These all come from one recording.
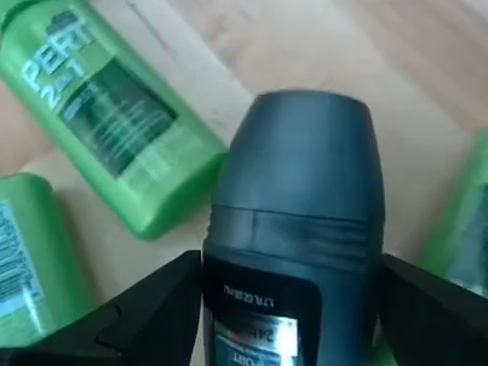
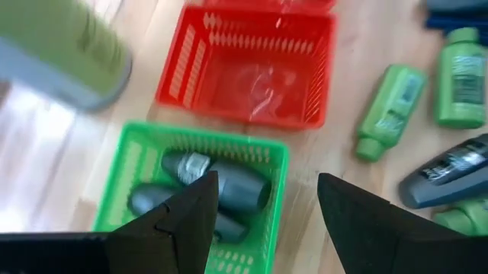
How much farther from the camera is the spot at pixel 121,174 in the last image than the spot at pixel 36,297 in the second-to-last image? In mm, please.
115
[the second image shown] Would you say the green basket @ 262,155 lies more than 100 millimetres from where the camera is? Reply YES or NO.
YES
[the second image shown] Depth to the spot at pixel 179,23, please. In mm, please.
243
